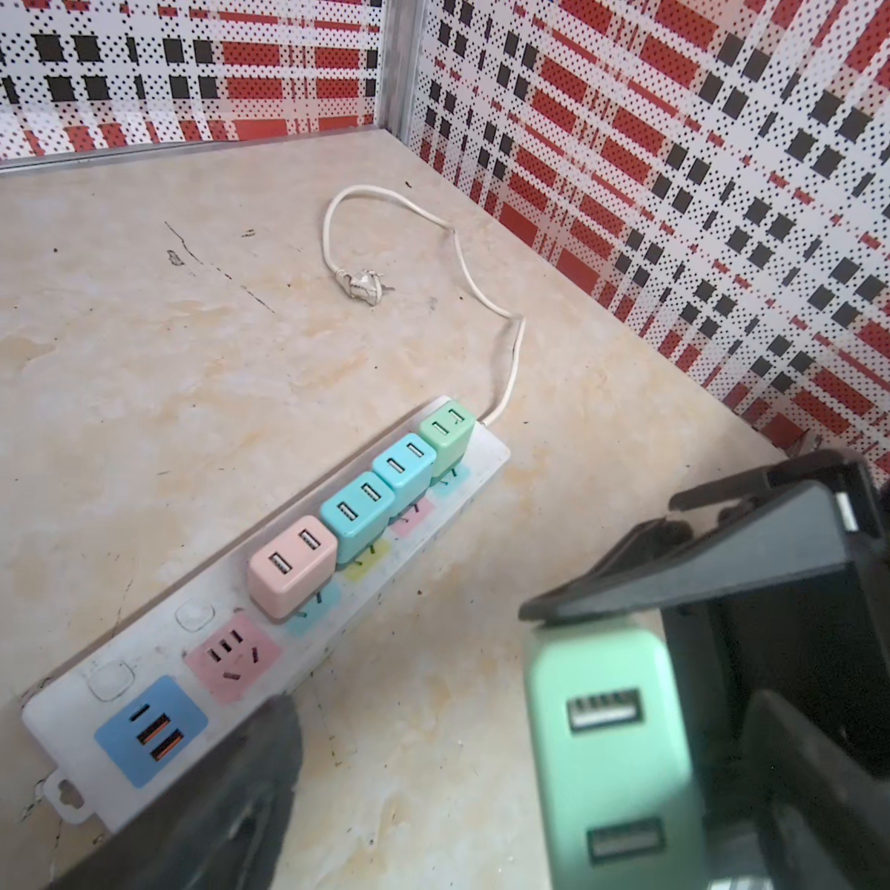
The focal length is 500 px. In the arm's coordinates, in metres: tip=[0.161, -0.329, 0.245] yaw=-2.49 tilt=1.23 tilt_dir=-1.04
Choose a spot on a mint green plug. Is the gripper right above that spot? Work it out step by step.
Mint green plug: at (622, 811)
Going straight down, the gripper lands at: (519, 722)
Offset right in the image ≈ 0.020 m
Offset up in the image ≈ -0.012 m
Image right, in the arm's axes = (cos(yaw), sin(yaw)) = (cos(-2.49), sin(-2.49)) = (-0.795, -0.606)
Image up, in the arm's axes = (-sin(yaw), cos(yaw)) = (0.606, -0.795)
Move = offset right × image right + offset up × image up = 0.020 × (-0.795, -0.606) + (-0.012) × (0.606, -0.795) = (-0.023, -0.003) m
Goal = tip + move = (0.161, -0.329) + (-0.023, -0.003) = (0.138, -0.332) m
Distance to move = √((-0.023)² + (-0.003)²) = 0.023 m
Lined up (within 0.02 m)? 0.023 ≥ 0.02, so no
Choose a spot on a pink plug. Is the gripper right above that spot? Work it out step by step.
Pink plug: at (291, 567)
Going straight down, the gripper lands at: (519, 722)
Offset right in the image ≈ -0.072 m
Offset up in the image ≈ 0.102 m
Image right, in the arm's axes = (cos(yaw), sin(yaw)) = (cos(-2.49), sin(-2.49)) = (-0.795, -0.606)
Image up, in the arm's axes = (-sin(yaw), cos(yaw)) = (0.606, -0.795)
Move = offset right × image right + offset up × image up = -0.072 × (-0.795, -0.606) + 0.102 × (0.606, -0.795) = (0.119, -0.037) m
Goal = tip + move = (0.161, -0.329) + (0.119, -0.037) = (0.280, -0.366) m
Distance to move = √(0.119² + (-0.037)²) = 0.125 m
Lined up (within 0.02 m)? 0.125 ≥ 0.02, so no
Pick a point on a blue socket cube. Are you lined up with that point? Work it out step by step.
Blue socket cube: at (355, 514)
Going straight down, the gripper lands at: (519, 722)
Offset right in the image ≈ -0.046 m
Offset up in the image ≈ 0.137 m
Image right, in the arm's axes = (cos(yaw), sin(yaw)) = (cos(-2.49), sin(-2.49)) = (-0.795, -0.606)
Image up, in the arm's axes = (-sin(yaw), cos(yaw)) = (0.606, -0.795)
Move = offset right × image right + offset up × image up = -0.046 × (-0.795, -0.606) + 0.137 × (0.606, -0.795) = (0.120, -0.081) m
Goal = tip + move = (0.161, -0.329) + (0.120, -0.081) = (0.281, -0.410) m
Distance to move = √(0.120² + (-0.081)²) = 0.145 m
Lined up (within 0.02 m)? 0.145 ≥ 0.02, so no
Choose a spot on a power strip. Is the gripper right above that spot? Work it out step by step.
Power strip: at (133, 715)
Going straight down, the gripper lands at: (519, 722)
Offset right in the image ≈ -0.126 m
Offset up in the image ≈ 0.044 m
Image right, in the arm's axes = (cos(yaw), sin(yaw)) = (cos(-2.49), sin(-2.49)) = (-0.795, -0.606)
Image up, in the arm's axes = (-sin(yaw), cos(yaw)) = (0.606, -0.795)
Move = offset right × image right + offset up × image up = -0.126 × (-0.795, -0.606) + 0.044 × (0.606, -0.795) = (0.127, 0.041) m
Goal = tip + move = (0.161, -0.329) + (0.127, 0.041) = (0.288, -0.288) m
Distance to move = √(0.127² + 0.041²) = 0.133 m
Lined up (within 0.02 m)? 0.133 ≥ 0.02, so no
